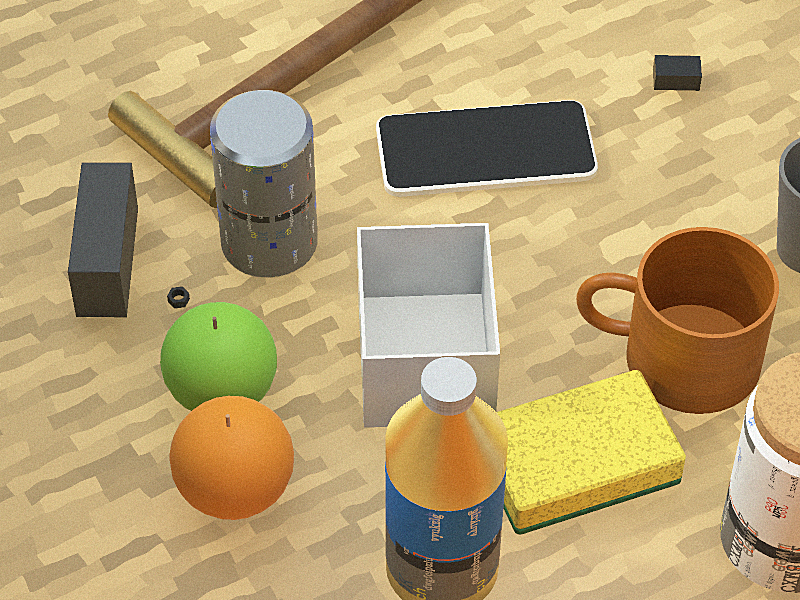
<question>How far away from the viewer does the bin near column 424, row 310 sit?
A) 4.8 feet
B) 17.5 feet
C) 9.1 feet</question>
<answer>A) 4.8 feet</answer>
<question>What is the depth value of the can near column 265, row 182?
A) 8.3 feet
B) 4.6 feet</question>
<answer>B) 4.6 feet</answer>
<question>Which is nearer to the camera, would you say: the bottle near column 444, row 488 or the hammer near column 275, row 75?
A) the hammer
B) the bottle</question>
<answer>B) the bottle</answer>
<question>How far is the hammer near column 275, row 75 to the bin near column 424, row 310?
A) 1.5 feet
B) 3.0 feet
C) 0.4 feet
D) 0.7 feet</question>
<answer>D) 0.7 feet</answer>
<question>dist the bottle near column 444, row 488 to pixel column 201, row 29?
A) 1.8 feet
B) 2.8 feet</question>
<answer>A) 1.8 feet</answer>
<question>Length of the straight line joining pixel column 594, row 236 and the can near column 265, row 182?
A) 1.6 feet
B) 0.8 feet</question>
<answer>B) 0.8 feet</answer>
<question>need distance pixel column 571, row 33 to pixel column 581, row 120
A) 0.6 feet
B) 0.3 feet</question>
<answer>B) 0.3 feet</answer>
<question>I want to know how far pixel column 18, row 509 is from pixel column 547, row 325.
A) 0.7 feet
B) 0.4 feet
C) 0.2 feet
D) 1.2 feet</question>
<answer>D) 1.2 feet</answer>
